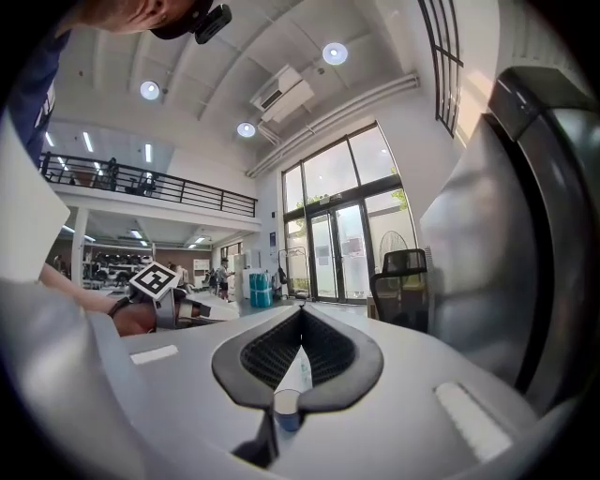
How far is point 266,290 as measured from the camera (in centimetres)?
351.4

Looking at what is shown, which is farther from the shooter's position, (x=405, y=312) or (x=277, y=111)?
(x=277, y=111)

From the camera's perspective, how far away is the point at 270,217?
15.690 feet

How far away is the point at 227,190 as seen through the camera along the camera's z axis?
456.2 centimetres

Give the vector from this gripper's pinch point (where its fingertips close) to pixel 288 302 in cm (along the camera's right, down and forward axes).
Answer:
(-36.5, 178.0, 367.6)

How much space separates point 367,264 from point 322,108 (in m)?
4.75

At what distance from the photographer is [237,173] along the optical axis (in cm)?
501.9

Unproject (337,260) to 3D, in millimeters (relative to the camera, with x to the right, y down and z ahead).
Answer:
(878, 563, 3421)

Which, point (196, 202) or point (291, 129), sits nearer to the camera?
point (196, 202)

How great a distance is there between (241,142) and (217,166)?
4.518ft

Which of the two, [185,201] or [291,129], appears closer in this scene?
[185,201]

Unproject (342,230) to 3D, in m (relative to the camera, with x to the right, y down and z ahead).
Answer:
(1.009, -0.178, 3.396)

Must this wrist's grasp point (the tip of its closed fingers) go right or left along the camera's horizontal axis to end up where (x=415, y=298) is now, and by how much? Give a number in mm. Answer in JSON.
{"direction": "right", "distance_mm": 748}

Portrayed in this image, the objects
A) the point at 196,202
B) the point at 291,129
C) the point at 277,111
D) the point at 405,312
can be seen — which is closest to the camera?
the point at 405,312

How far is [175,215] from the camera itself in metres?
3.08

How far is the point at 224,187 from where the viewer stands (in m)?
4.52

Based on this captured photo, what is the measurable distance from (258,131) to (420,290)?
19.847 ft

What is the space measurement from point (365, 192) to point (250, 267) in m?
4.22

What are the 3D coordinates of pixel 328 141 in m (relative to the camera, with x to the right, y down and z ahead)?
(0.800, -2.849, 3.686)

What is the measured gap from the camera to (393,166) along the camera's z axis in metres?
2.65

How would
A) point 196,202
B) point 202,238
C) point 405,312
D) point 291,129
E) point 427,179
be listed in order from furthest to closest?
point 202,238, point 291,129, point 196,202, point 427,179, point 405,312

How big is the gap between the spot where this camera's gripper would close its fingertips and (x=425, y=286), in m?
1.07

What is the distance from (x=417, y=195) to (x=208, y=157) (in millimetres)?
6235

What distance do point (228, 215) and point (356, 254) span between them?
3.93 metres

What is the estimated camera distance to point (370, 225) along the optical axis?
2961 mm

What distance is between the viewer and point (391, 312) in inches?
29.87

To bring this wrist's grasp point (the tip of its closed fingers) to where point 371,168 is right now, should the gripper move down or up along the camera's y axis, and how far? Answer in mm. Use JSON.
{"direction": "up", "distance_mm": 1700}
